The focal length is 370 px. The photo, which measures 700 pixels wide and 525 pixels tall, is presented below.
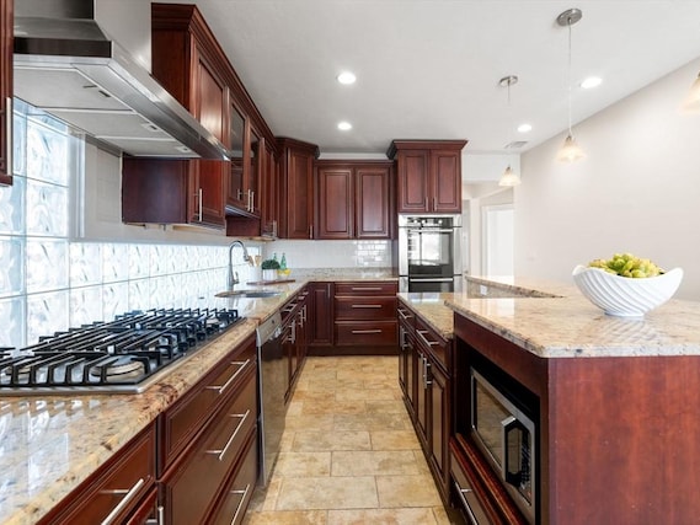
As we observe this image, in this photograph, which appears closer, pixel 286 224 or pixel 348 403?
pixel 348 403

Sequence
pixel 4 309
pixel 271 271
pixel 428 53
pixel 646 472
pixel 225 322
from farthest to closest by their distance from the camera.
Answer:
pixel 271 271 > pixel 428 53 > pixel 225 322 > pixel 4 309 > pixel 646 472

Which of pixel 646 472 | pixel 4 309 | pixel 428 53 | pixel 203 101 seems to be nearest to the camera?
pixel 646 472

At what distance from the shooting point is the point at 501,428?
122 centimetres

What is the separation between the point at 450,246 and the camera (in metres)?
4.39

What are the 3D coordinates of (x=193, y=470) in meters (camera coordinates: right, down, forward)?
(-0.45, 0.60, 1.08)

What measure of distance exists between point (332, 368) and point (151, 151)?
112 inches

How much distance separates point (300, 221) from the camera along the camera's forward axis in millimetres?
4578

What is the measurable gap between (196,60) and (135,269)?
1.17 m

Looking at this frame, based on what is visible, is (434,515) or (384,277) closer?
(434,515)

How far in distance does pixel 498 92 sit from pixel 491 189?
3063 mm

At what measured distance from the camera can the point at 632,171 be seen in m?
3.24

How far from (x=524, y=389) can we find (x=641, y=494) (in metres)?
0.35

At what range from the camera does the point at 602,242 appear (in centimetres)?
364

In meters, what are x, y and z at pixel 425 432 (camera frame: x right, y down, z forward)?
(0.42, 0.95, 2.09)

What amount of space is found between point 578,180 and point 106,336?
4401 millimetres

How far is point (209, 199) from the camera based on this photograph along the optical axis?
217 cm

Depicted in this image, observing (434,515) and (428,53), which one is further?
(428,53)

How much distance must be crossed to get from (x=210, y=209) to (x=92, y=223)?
0.63 metres

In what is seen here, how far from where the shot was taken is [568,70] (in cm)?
274

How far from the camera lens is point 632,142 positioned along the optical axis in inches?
127

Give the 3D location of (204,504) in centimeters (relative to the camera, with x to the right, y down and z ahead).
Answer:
(-45, 75, 116)

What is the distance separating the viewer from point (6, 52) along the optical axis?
813mm
